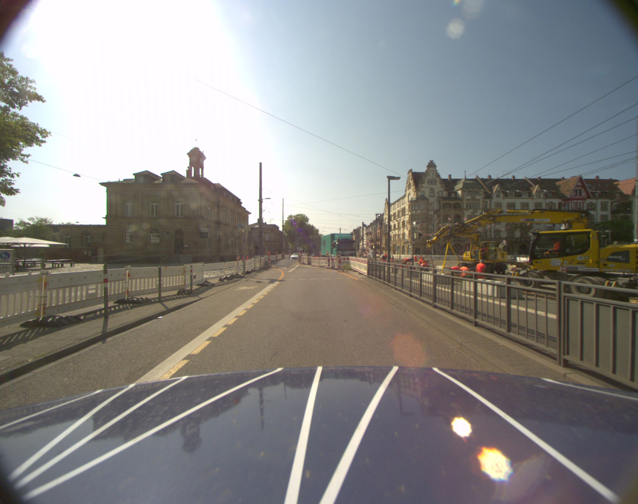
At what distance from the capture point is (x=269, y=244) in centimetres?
7750

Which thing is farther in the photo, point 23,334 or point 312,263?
point 312,263

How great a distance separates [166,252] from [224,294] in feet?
84.4

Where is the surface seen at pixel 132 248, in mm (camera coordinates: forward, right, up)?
(29431, -24714, 756)

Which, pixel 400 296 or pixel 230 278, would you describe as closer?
pixel 400 296

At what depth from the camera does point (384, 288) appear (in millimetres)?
9458

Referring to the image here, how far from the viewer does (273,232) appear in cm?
7741

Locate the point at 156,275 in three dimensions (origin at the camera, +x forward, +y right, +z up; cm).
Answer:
(697, -510, -64)

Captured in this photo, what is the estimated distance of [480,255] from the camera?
1946 cm

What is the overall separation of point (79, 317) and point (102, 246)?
32930mm

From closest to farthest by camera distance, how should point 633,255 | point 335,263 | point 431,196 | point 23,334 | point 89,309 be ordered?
point 23,334
point 89,309
point 633,255
point 335,263
point 431,196

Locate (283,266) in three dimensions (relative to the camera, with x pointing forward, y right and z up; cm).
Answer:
(2543, -416, -139)

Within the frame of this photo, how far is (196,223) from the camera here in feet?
95.8

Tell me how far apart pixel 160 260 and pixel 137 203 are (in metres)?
8.76

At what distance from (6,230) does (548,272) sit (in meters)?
94.5

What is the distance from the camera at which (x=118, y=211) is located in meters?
29.3

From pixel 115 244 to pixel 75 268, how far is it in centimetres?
766

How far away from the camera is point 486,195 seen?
5834 centimetres

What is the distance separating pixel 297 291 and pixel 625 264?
13.2 m

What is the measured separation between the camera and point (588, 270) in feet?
31.5

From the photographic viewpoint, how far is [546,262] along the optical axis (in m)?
10.6

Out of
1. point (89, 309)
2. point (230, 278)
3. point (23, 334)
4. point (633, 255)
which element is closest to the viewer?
point (23, 334)

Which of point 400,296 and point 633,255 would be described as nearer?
point 400,296
